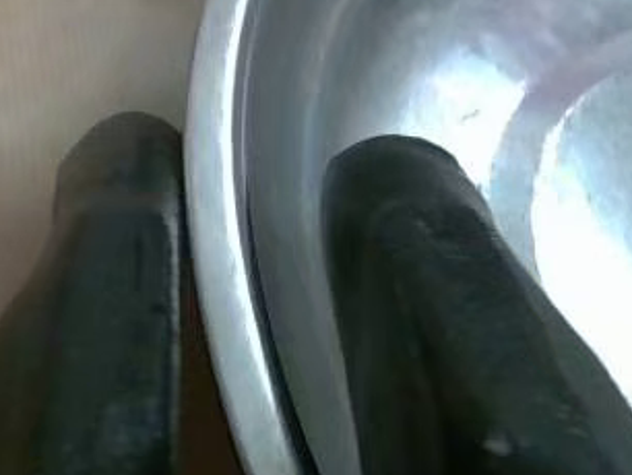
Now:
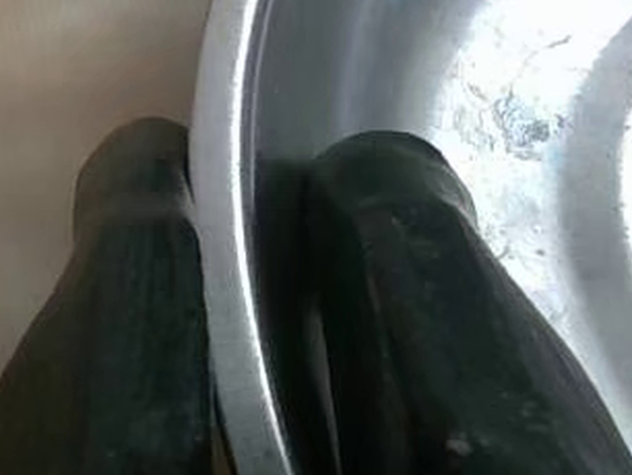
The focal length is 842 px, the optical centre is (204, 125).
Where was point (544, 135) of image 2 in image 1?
hidden
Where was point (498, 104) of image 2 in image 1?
hidden
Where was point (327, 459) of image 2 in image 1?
on the gripper
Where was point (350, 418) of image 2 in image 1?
on the gripper
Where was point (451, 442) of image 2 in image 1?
on the gripper
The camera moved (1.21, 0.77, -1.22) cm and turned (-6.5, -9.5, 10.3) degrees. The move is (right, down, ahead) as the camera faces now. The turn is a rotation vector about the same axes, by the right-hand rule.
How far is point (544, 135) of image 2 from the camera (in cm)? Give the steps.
In image 1: hidden, so can't triangulate
Depth ~ 11.6 cm
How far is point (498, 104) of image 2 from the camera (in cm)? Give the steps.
In image 1: hidden, so can't triangulate
Depth ~ 11.8 cm
